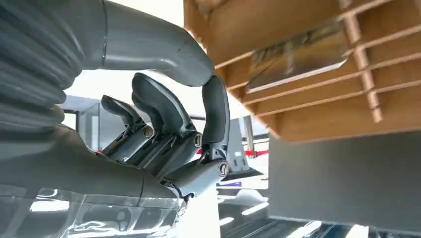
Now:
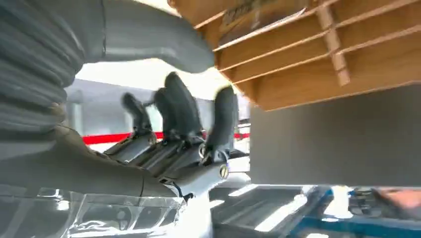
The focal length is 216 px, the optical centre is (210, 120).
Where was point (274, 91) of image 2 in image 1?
[298, 124]
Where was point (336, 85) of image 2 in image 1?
[367, 122]
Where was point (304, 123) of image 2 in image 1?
[328, 155]
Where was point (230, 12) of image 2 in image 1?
[259, 51]
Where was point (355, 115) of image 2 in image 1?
[386, 151]
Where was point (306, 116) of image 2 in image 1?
[330, 148]
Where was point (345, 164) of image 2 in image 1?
[376, 205]
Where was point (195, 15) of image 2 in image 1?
[222, 51]
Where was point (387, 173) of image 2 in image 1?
out of view
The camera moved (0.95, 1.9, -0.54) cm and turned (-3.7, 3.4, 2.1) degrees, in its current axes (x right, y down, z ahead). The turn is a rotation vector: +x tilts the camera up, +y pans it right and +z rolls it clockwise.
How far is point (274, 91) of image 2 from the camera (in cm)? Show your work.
Match in image 1: (298, 124)
Lens distortion: small
With the camera's turn undone = (298, 124) rotated by (3.7, -3.4, -2.1) degrees = (283, 107)
Parallax in y = 107 - 91 = 16 px
Pixels from centre = 107 - 120 = -13 px
Depth = (focal length * move down - pixels from centre * move ahead) / parallax = (216 * 1.9 - (-13) * (-0.54)) / 16 = (410.4 - 7.02) / 16 = 403.38 / 16 = 25.2 cm
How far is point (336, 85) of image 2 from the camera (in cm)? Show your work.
Match in image 1: (367, 122)
Lens distortion: small
With the camera's turn undone = (367, 122) rotated by (3.7, -3.4, -2.1) degrees = (348, 103)
Parallax in y = 103 - 85 = 18 px
Pixels from centre = 103 - 120 = -17 px
Depth = (focal length * move down - pixels from centre * move ahead) / parallax = (216 * 1.9 - (-17) * (-0.54)) / 18 = (410.4 - 9.18) / 18 = 401.22 / 18 = 22.3 cm
